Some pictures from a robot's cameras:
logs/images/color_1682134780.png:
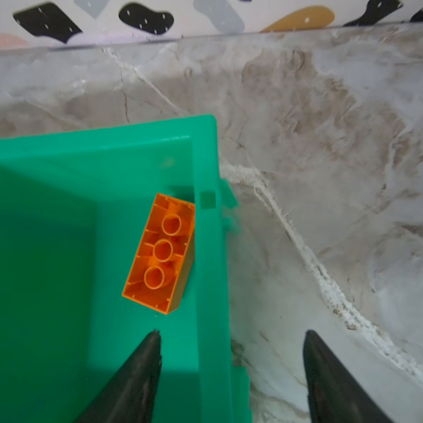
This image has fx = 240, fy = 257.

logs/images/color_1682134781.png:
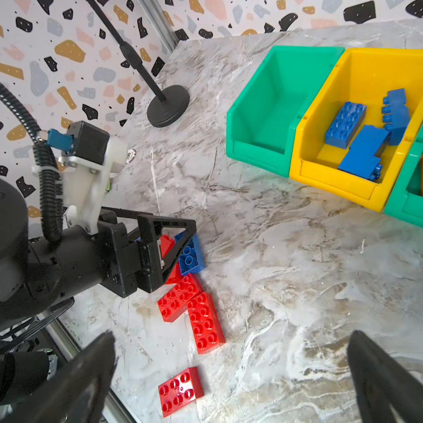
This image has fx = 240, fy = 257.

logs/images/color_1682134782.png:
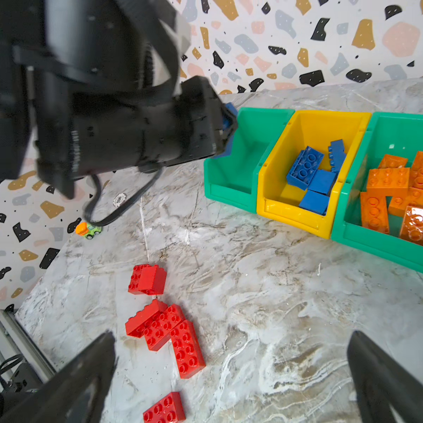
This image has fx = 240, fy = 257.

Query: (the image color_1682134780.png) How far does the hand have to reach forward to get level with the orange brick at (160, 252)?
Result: roughly 58 millimeters
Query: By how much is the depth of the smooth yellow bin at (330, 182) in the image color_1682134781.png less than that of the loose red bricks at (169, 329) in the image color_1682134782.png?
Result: 67 millimeters
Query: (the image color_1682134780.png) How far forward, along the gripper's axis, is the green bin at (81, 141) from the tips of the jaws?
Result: roughly 46 millimeters
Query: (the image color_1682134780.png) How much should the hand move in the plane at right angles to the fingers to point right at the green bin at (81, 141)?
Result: left by 70 millimeters, up by 66 millimeters
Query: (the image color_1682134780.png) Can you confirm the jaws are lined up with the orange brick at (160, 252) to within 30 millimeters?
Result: nope
